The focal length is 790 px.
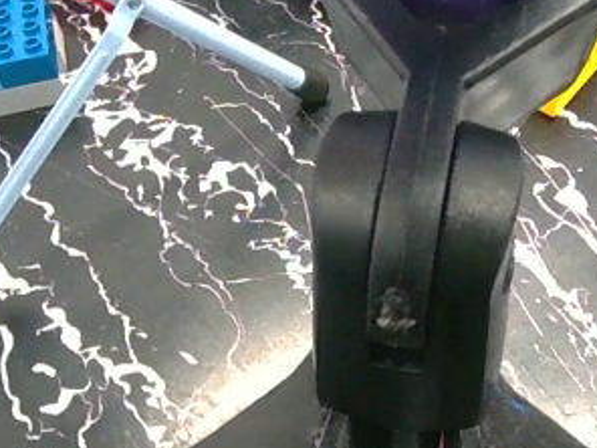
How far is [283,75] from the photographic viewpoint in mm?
455

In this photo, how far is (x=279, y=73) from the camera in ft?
1.482

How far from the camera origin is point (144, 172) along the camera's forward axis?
47.1cm

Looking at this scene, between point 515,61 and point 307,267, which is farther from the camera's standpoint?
point 307,267

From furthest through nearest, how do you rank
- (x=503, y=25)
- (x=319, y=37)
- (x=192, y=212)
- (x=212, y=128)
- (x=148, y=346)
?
(x=319, y=37) → (x=212, y=128) → (x=192, y=212) → (x=148, y=346) → (x=503, y=25)

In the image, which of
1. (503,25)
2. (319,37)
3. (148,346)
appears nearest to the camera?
(503,25)

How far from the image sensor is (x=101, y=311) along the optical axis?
41.9 cm

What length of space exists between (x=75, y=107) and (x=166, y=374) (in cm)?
13.1

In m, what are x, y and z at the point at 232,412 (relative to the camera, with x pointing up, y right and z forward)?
(-0.088, -0.030, 0.377)

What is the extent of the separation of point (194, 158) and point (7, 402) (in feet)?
0.543

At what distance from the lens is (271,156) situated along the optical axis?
46.9 cm

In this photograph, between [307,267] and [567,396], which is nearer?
[567,396]

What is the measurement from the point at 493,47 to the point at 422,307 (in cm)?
2.9

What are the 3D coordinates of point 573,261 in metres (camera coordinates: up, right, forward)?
(-0.020, 0.146, 0.404)

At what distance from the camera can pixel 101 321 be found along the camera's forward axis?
0.414 m

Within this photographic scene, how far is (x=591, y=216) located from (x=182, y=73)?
0.268m

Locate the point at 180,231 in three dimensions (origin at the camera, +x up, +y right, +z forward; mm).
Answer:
(-4, -63, 443)

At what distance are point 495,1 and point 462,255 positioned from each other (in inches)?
1.09

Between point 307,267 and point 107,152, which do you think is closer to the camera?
point 307,267

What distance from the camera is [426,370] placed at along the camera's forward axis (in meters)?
0.087

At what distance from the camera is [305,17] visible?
539mm

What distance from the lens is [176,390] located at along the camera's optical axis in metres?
0.387

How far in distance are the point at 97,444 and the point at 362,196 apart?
0.327 metres
